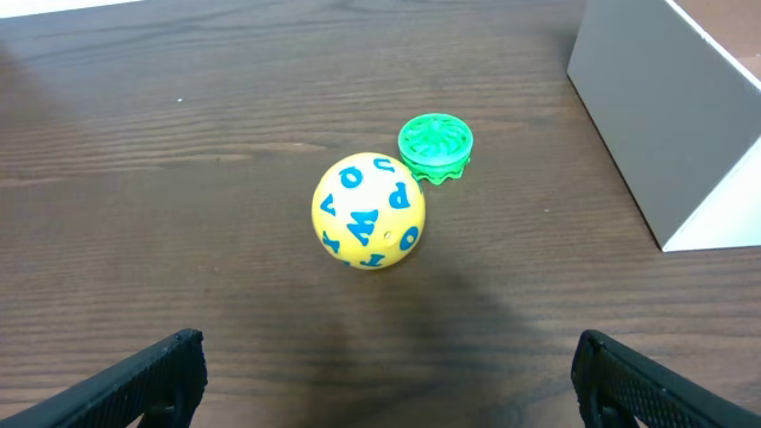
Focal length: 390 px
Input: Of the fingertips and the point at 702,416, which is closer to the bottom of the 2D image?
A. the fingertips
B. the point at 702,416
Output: B
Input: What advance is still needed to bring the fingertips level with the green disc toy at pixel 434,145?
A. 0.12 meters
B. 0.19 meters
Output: B
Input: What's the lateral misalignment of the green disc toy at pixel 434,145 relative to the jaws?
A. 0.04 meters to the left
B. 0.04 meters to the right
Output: B
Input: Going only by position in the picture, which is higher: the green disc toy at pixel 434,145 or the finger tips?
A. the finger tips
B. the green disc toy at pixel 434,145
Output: B
